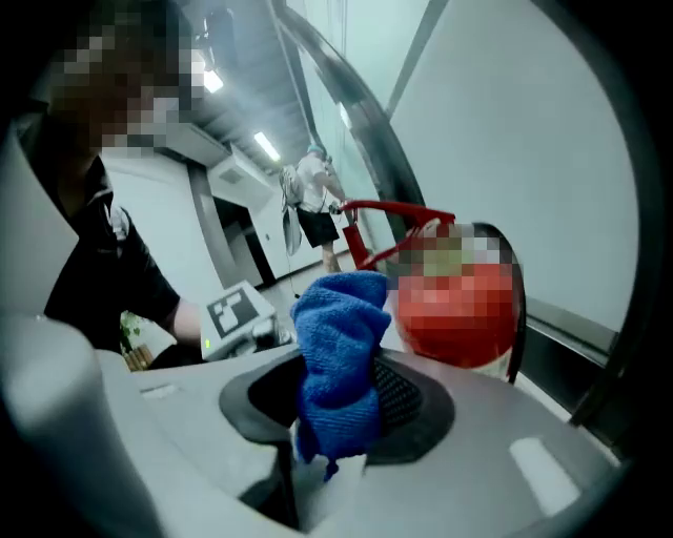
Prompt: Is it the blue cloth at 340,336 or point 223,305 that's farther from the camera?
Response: point 223,305

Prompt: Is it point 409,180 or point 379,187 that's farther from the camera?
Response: point 379,187

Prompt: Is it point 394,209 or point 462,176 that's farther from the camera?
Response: point 462,176

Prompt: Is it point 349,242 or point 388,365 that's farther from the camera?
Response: point 349,242

